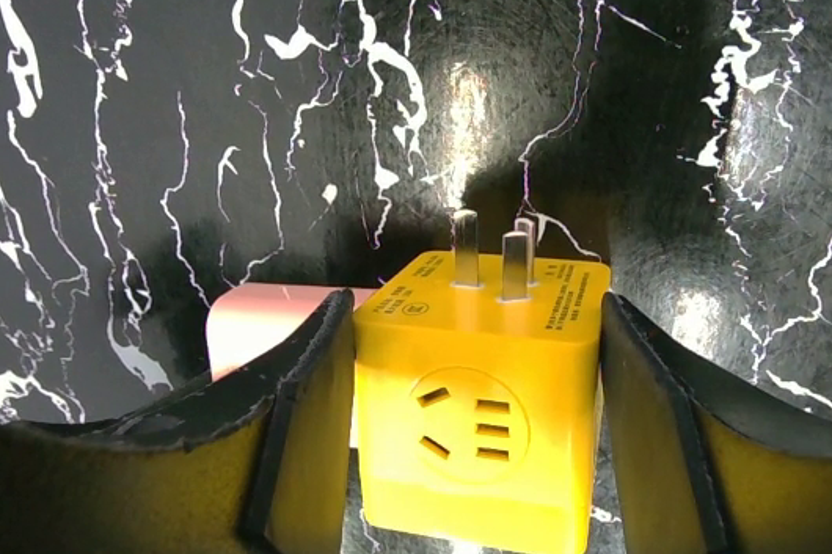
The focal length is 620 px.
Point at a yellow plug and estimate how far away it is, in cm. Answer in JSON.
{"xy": [478, 397], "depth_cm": 13.6}
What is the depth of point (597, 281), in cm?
15.9
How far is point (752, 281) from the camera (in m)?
0.178
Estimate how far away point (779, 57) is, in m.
0.158
